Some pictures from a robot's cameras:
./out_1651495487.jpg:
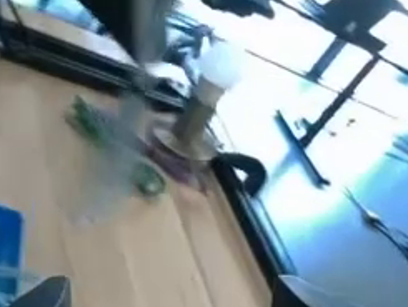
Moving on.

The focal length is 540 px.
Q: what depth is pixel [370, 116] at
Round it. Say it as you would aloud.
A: four hundred eighty-nine centimetres
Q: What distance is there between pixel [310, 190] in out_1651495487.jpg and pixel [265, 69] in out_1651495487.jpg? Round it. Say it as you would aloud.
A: one hundred fifty centimetres
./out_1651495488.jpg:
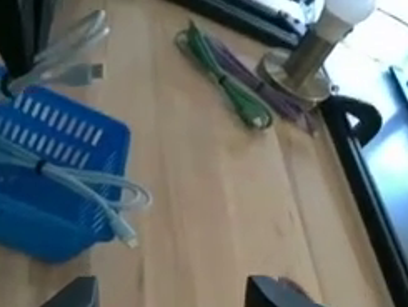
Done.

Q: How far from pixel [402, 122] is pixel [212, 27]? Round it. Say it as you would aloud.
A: two hundred eighty-eight centimetres
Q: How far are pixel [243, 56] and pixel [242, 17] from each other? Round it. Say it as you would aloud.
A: seven centimetres
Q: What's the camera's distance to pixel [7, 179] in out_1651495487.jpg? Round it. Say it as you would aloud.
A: fifty centimetres
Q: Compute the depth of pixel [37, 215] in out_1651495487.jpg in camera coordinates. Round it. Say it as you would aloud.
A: forty-nine centimetres
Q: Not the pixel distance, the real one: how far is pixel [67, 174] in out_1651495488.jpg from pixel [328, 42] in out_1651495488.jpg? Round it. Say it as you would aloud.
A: forty-three centimetres
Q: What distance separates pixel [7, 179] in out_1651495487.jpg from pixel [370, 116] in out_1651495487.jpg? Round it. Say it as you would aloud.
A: four hundred sixty-eight centimetres
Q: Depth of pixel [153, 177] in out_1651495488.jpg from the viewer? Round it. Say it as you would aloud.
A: forty-eight centimetres
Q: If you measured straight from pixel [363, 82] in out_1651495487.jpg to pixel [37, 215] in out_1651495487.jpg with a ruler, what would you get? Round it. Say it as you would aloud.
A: three hundred twenty-five centimetres
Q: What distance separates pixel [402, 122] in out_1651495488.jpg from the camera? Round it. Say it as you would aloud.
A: three hundred thirty-nine centimetres
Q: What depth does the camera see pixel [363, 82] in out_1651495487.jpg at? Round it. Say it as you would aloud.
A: three hundred fifty centimetres
